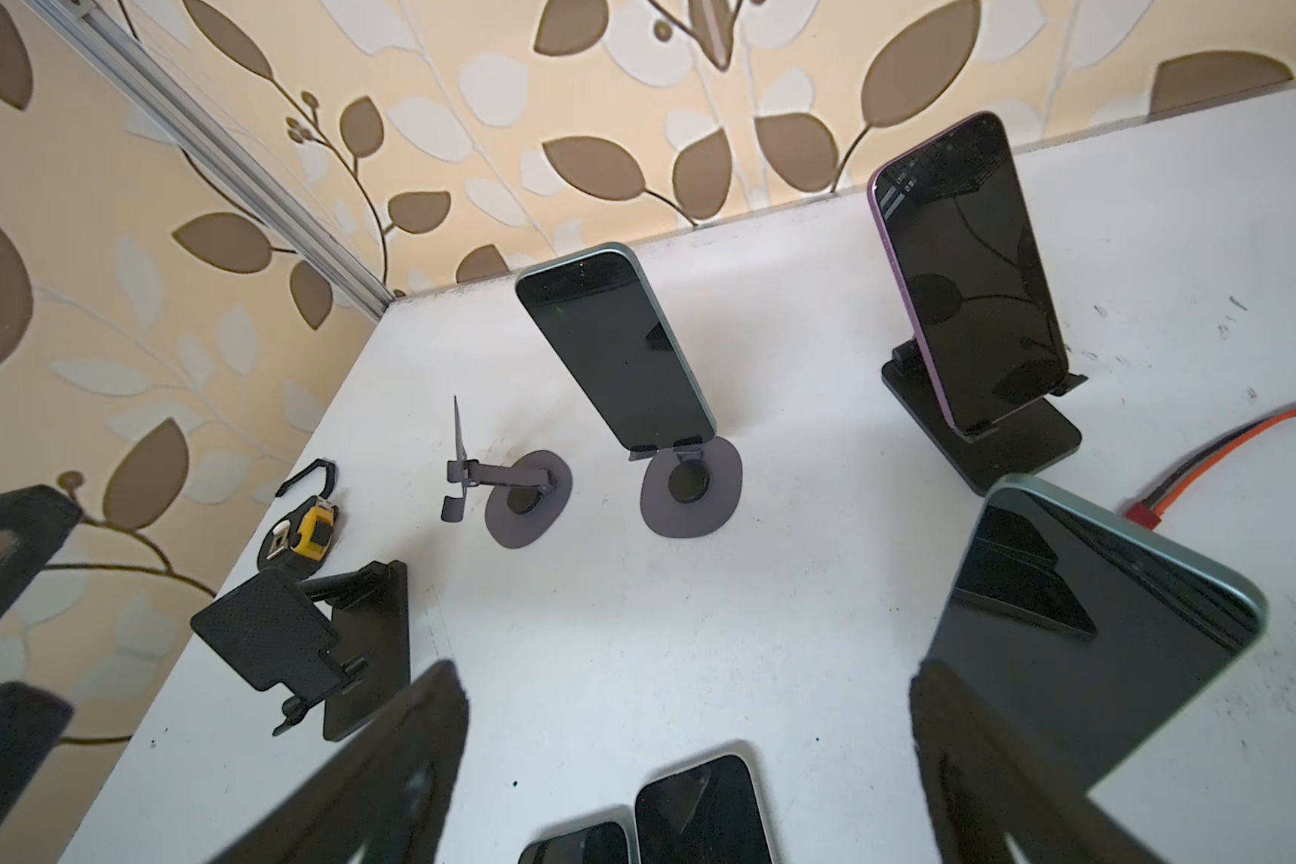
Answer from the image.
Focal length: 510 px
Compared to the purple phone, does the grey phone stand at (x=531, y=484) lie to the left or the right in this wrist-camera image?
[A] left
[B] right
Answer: A
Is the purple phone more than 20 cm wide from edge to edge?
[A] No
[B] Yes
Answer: A
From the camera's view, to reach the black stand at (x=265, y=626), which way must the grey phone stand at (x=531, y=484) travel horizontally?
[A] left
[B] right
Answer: A
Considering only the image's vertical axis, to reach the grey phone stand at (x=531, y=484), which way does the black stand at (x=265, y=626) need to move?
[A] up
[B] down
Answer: A
